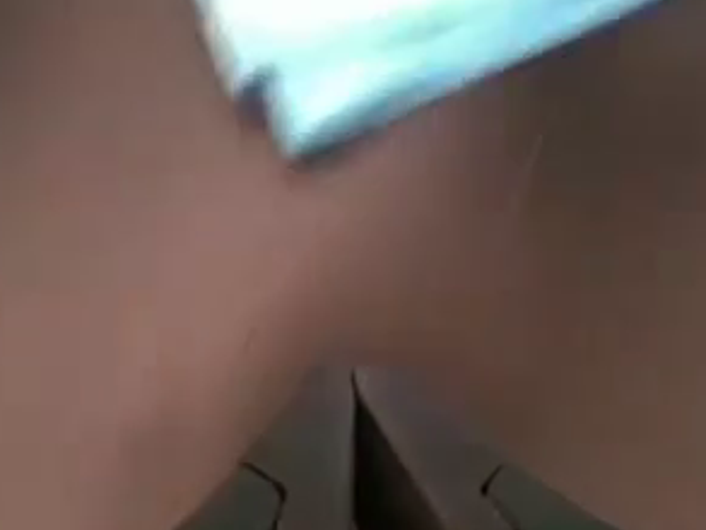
the point at (396, 338) depth value: 20 cm
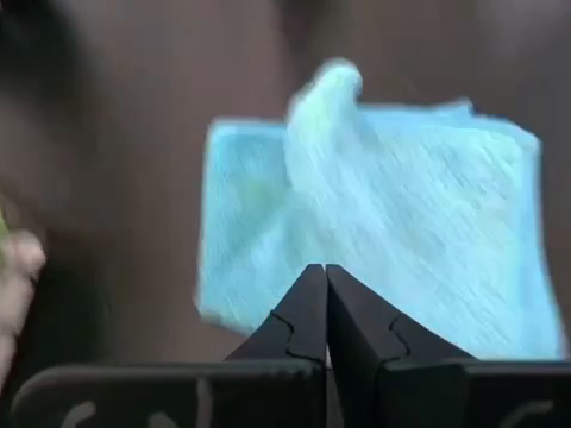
the point at (470, 278) depth value: 19 cm
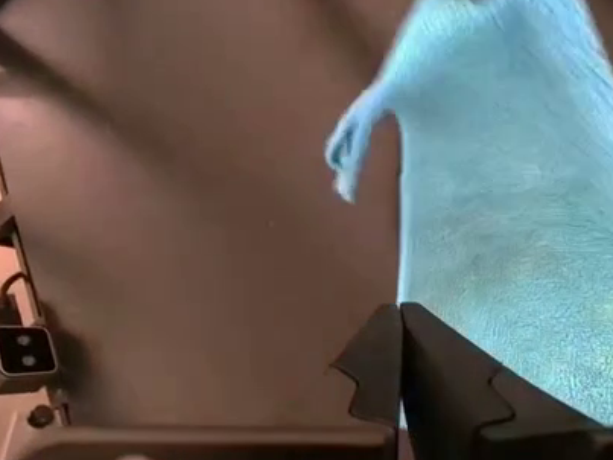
the point at (160, 146) depth value: 43 cm
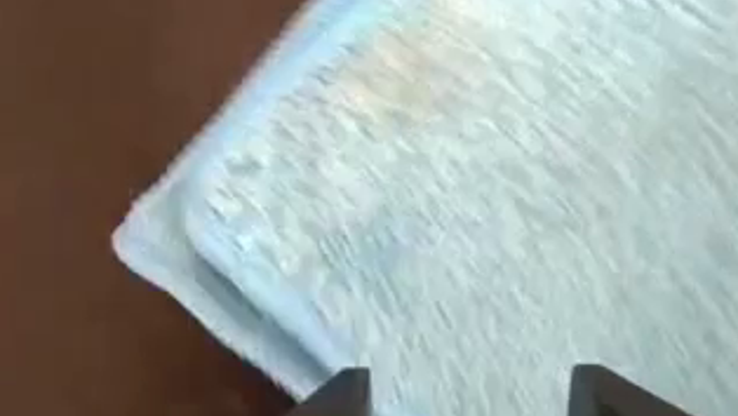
the point at (619, 240) depth value: 14 cm
